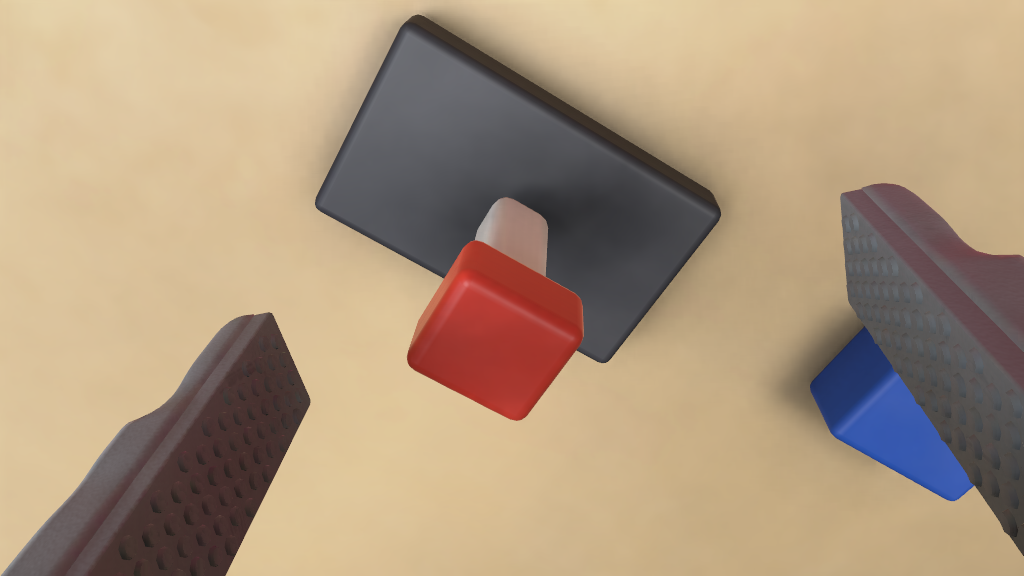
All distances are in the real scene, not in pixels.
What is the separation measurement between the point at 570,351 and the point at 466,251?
28 millimetres

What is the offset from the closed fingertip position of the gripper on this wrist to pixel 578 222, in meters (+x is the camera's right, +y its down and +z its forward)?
(0.011, -0.022, 0.071)

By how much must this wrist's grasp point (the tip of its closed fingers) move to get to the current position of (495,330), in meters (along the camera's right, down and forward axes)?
(-0.011, 0.004, 0.003)

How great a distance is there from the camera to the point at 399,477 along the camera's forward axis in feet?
0.943

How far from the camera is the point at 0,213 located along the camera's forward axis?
247mm

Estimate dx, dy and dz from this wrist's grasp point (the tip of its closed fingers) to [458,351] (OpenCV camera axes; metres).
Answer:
(-0.018, 0.009, 0.006)

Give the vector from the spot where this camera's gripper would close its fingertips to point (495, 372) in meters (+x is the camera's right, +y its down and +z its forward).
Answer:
(-0.011, 0.013, 0.007)

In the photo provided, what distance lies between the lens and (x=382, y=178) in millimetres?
215

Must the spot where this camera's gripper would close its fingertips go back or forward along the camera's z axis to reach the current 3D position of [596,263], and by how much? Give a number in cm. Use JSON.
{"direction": "forward", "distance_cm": 7.7}

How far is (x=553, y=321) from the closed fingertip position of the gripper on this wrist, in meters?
0.004

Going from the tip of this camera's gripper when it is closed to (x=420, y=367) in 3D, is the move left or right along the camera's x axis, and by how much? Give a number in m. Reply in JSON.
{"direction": "left", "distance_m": 0.025}

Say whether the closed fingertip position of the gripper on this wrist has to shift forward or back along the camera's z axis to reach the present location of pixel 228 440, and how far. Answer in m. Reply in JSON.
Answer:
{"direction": "back", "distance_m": 0.019}

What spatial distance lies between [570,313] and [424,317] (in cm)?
3.0

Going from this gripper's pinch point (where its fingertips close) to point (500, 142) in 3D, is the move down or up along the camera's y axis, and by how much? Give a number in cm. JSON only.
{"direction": "up", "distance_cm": 4.2}

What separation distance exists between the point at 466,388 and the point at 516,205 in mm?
60

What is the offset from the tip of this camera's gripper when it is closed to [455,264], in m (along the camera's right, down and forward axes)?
(-0.019, -0.008, 0.010)

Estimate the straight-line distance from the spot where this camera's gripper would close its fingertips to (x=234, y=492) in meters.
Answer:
0.063

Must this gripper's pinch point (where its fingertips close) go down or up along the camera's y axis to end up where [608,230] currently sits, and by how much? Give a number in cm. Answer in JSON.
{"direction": "up", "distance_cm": 2.0}

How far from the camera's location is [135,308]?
0.261m

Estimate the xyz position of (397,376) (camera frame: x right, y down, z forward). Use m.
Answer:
(-0.039, 0.030, 0.267)
